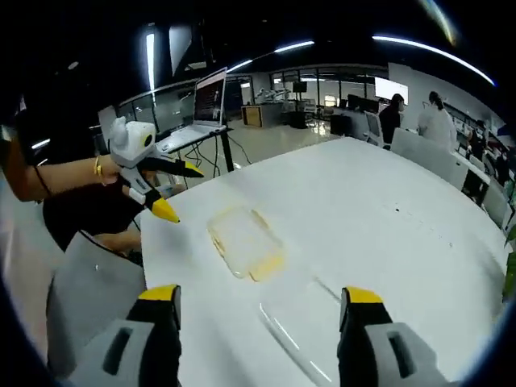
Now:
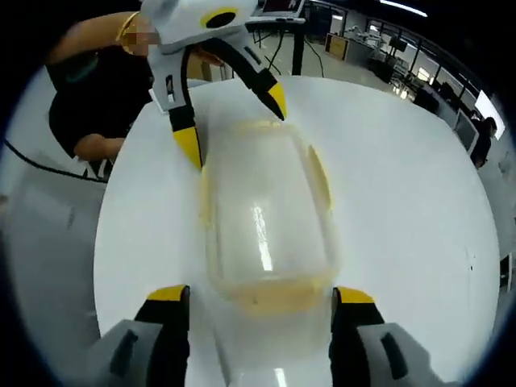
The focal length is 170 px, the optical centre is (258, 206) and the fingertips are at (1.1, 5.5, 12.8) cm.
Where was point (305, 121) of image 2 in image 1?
[248, 200]
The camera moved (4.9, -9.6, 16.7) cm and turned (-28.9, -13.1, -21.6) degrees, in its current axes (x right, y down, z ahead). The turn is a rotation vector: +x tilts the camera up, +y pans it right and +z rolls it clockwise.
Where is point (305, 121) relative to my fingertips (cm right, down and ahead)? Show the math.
Same point in image 1: (248, 200)
Lens distortion: too large to triangulate
Depth ≈ 20.9 cm
Right of the camera ≈ 6.6 cm
Down from the camera ≈ -11.8 cm
From the fingertips = (right, down, depth) - fingertips = (6.6, -11.8, 20.9) - (1.1, 5.5, 12.8) = (5.5, -17.3, 8.1) cm
Between the fingers? no
